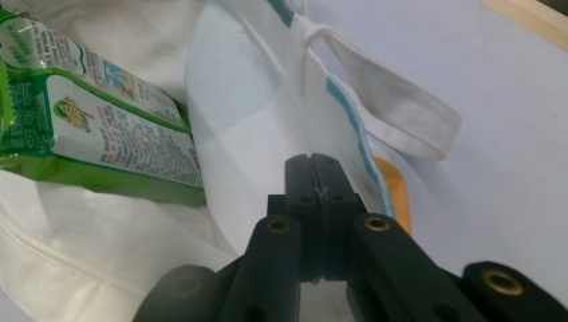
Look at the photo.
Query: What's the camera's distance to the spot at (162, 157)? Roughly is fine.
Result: approx. 19 cm
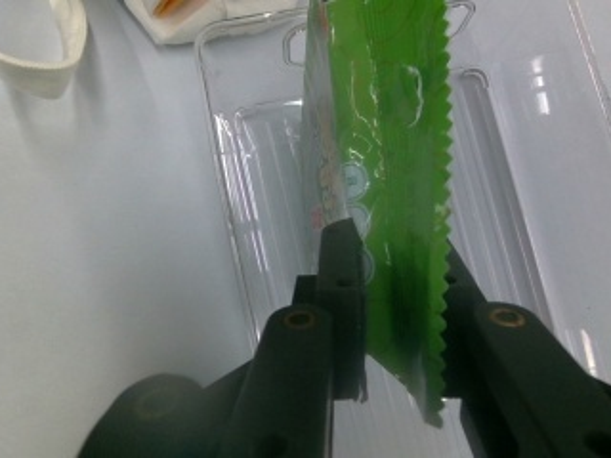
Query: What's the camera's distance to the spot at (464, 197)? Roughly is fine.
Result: approx. 23 cm
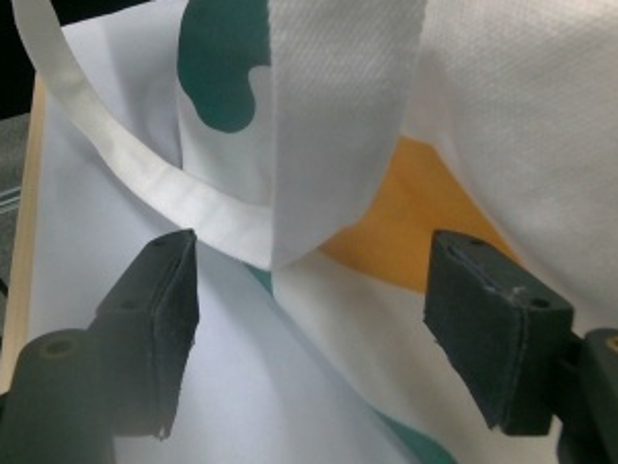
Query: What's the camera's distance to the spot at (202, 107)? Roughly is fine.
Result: approx. 22 cm
